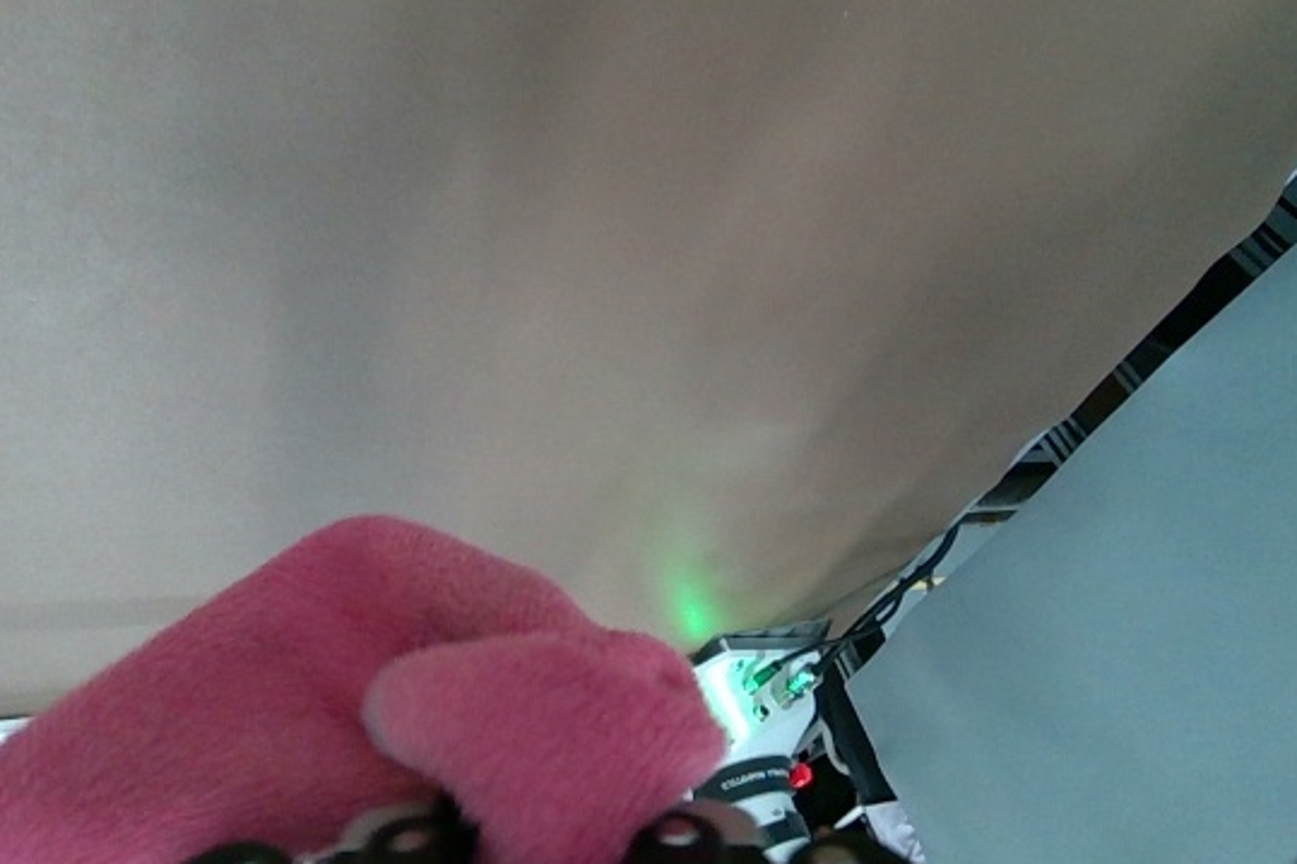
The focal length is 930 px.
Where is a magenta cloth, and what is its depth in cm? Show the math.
Position in the image: (388, 665)
Edges: (30, 724), (709, 772)
Apparent span = √((709 - 30)² + (772 - 724)²) = 681 px
True span ≈ 10.3 cm
Distance = focal length · true span / apparent span = 930 · 10.3 / 681 = 14.1 cm
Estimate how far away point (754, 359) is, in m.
0.61
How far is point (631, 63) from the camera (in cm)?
40.9
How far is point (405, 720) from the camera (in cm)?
13.3
